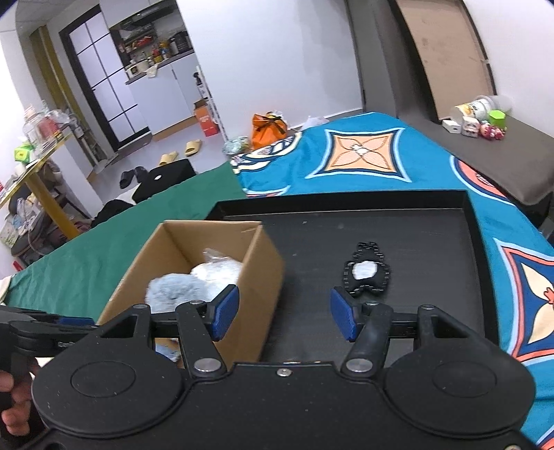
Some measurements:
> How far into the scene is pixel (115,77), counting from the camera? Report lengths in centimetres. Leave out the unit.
209.6
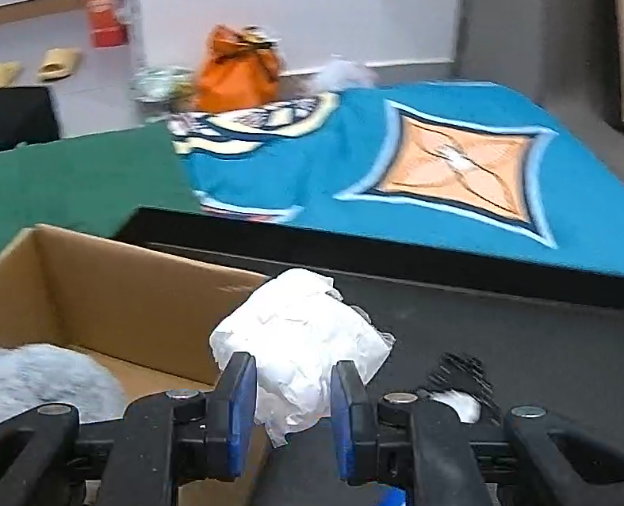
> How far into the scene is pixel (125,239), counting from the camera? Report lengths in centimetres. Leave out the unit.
43.0
